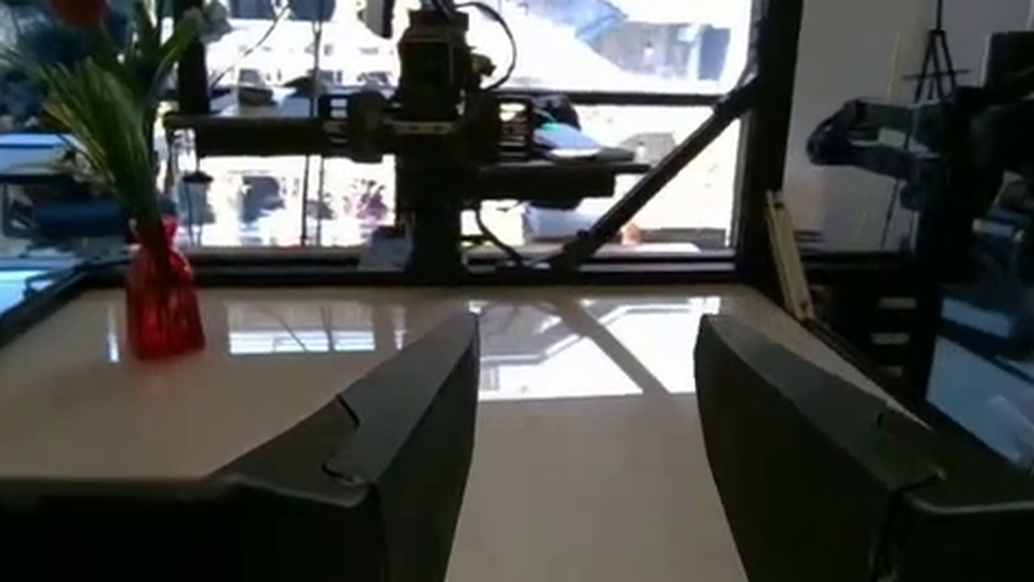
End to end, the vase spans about 0.111 meters.
